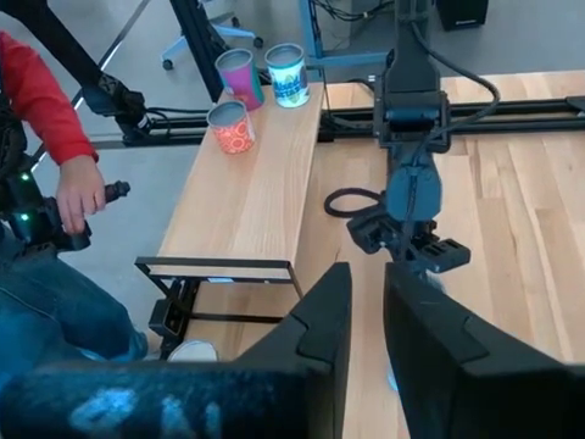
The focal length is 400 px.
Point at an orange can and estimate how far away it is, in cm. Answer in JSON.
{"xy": [229, 123], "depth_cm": 61.3}
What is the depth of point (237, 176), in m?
0.614
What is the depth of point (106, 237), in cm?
188.3
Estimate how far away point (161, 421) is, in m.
0.035
